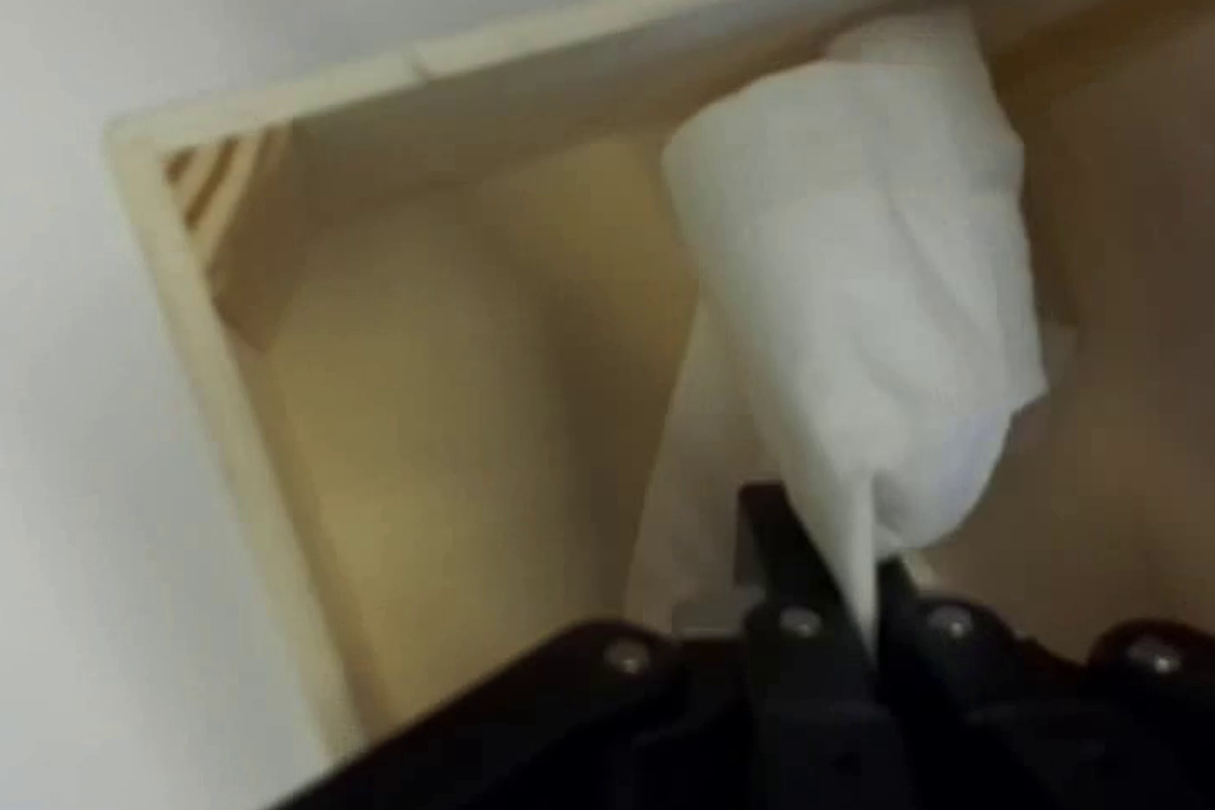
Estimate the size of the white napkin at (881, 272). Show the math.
Actual span: about 5.6 cm
Edge pixels: (805, 65), (971, 512)
Apparent span = sqrt((971 - 805)^2 + (512 - 65)^2) = 477 px
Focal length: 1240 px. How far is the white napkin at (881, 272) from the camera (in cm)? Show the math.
Distance = focal length * actual span / apparent span = 1240 * 5.6 / 477 = 14.6 cm
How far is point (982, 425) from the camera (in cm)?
14.2
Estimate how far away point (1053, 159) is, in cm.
19.6
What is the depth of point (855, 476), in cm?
13.8
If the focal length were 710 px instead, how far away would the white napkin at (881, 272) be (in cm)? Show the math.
Distance = focal length * actual span / apparent span = 710 * 5.6 / 477 = 8.3 cm
